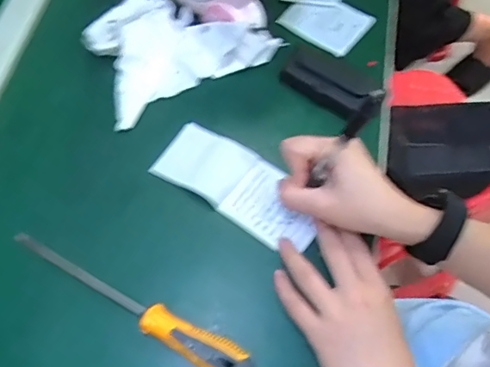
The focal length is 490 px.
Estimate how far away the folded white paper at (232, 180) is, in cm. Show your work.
Edge pixels: (170, 143), (315, 234)
Real span ≈ 16.0 cm
Span in pixels = √((315 − 170)² + (234 − 143)²) = 171 px
Distance from the camera = focal length × real span / span in pixels = 490 × 16.0 / 171 = 45.8 cm
